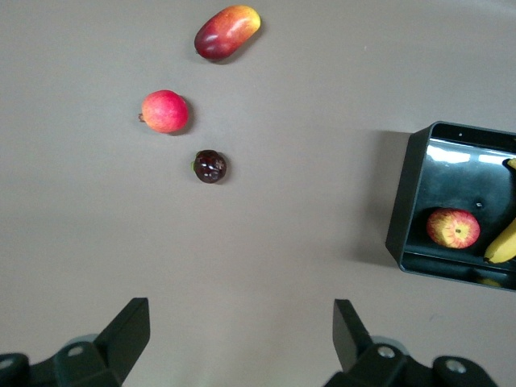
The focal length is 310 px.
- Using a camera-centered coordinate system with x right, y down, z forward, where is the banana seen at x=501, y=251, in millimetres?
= (420, 96, 540)
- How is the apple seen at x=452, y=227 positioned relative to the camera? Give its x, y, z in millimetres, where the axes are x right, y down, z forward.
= (321, 51, 518)
